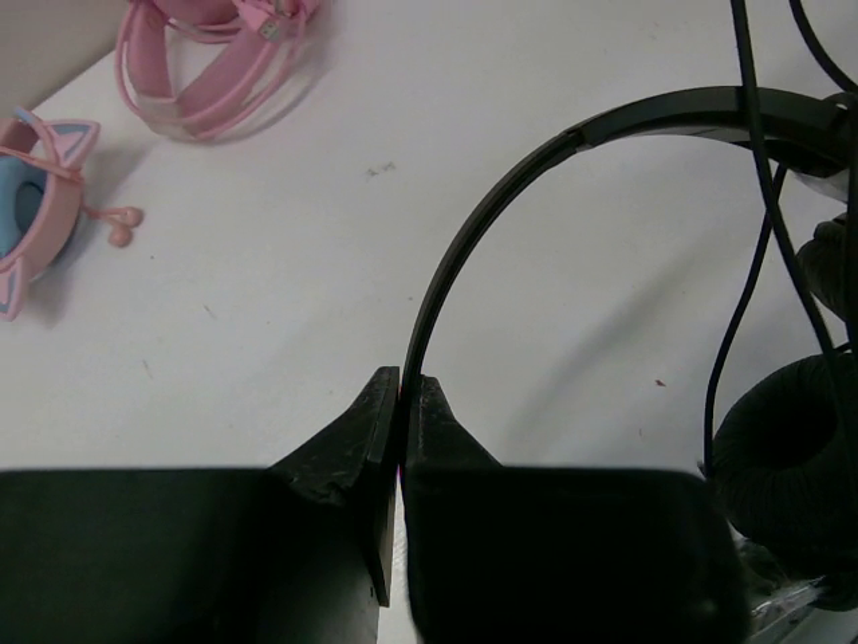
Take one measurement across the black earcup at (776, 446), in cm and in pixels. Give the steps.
Actual size ~ 6.0 cm
Edges: (765, 380), (798, 570)
Size in pixels = sqrt((798 - 765)**2 + (570 - 380)**2) = 193 px
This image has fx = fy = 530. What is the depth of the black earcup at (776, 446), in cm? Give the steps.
Distance from the camera = focal length * actual size / size in pixels = 530 * 6.0 / 193 = 16.5 cm
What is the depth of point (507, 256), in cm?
38.2
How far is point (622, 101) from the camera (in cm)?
40.4
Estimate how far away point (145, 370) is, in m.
0.406
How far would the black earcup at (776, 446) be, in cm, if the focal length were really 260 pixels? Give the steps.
Distance from the camera = focal length * actual size / size in pixels = 260 * 6.0 / 193 = 8.1 cm
